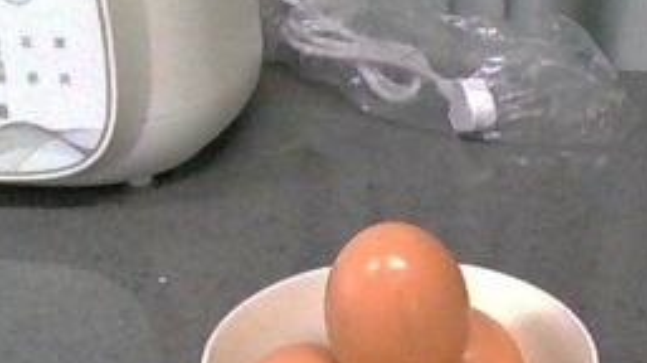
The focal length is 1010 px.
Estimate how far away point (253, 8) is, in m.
0.577
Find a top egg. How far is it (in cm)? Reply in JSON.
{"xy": [396, 286], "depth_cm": 28.7}
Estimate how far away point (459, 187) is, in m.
0.546
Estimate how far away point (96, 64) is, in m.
0.455
